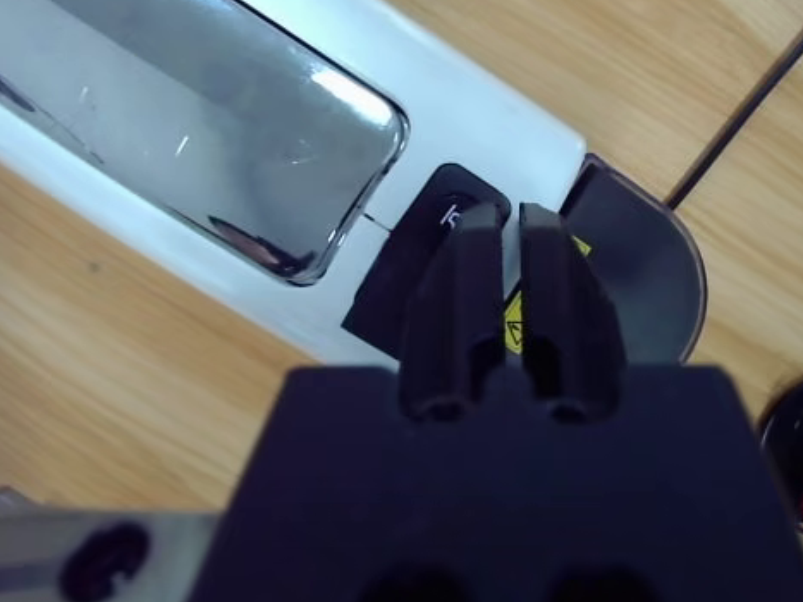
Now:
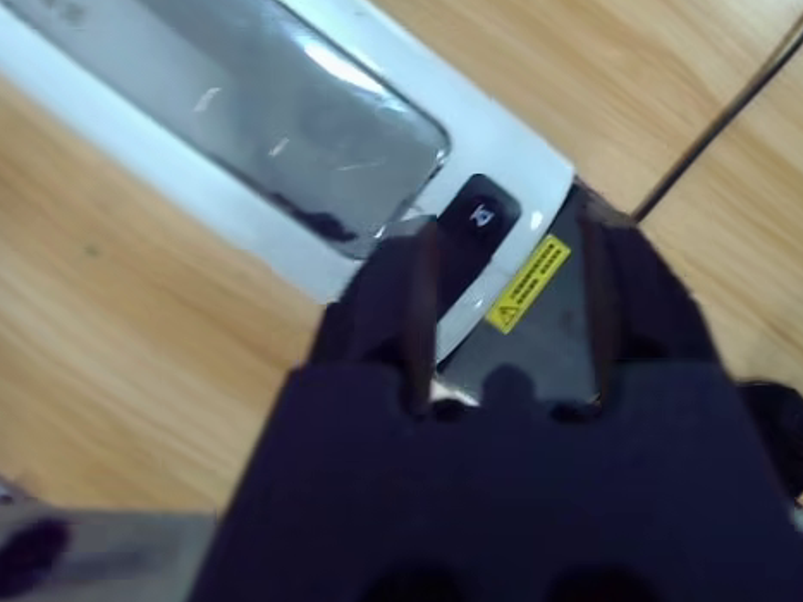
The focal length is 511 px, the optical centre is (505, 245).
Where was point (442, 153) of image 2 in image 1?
[398, 139]
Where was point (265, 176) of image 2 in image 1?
[175, 192]
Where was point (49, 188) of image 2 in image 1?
[45, 205]
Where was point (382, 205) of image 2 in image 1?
[326, 215]
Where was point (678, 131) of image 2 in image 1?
[722, 90]
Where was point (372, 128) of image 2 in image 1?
[301, 112]
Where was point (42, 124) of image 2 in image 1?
hidden
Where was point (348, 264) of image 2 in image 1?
[289, 291]
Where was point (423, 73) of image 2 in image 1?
[372, 34]
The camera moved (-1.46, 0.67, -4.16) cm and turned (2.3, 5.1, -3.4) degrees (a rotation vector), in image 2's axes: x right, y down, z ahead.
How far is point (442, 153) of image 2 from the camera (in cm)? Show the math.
In image 1: (398, 139)
Lens distortion: small
Corrected for the turn = (398, 139) rotated by (-2.3, -5.1, 3.4) degrees = (357, 151)
Shift in x = 357 - 442 = -85 px
Pixels from centre = 357 - 505 = -148 px
Depth = (focal length * move right - pixels from centre * move ahead) / shift = (511 * (-1.46) - (-148) * (-4.16)) / (-85) = (-746.06 - 615.68) / (-85) = -1361.74 / (-85) = 16.0 cm
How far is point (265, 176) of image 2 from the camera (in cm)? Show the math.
In image 1: (175, 192)
Lens distortion: small
Corrected for the turn = (175, 192) rotated by (-2.3, -5.1, 3.4) degrees = (112, 188)
Shift in x = 112 - 265 = -153 px
Pixels from centre = 112 - 505 = -393 px
Depth = (focal length * move right - pixels from centre * move ahead) / shift = (511 * (-1.46) - (-393) * (-4.16)) / (-153) = (-746.06 - 1634.88) / (-153) = -2380.94 / (-153) = 15.6 cm
